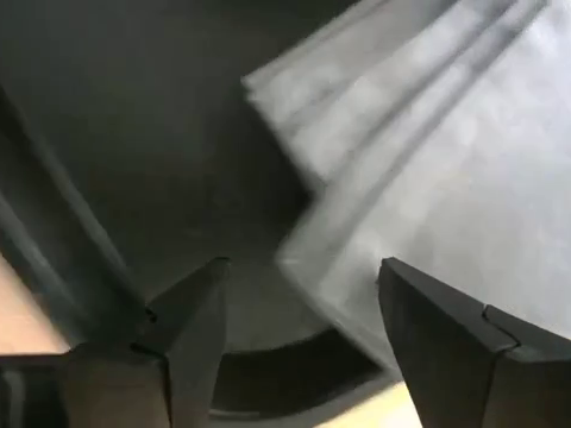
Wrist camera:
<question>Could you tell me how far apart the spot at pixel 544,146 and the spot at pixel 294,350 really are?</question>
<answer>roughly 11.4 centimeters</answer>
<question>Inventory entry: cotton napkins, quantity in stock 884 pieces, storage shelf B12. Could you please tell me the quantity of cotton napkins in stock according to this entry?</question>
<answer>884 pieces</answer>
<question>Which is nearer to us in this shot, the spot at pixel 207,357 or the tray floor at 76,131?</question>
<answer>the spot at pixel 207,357</answer>
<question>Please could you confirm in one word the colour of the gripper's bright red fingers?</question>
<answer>Black</answer>
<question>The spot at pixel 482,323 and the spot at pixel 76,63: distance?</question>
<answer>roughly 13.5 centimeters</answer>
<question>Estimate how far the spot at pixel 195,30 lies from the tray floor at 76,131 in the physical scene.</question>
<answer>roughly 5.2 centimeters</answer>
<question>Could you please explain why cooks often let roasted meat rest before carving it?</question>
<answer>Resting helps the meat keep more of its juices when it is cut.</answer>
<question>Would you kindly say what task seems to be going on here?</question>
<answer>Handling folded cloth at a tray</answer>
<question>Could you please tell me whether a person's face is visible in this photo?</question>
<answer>No, there is no face visible in the photo.</answer>
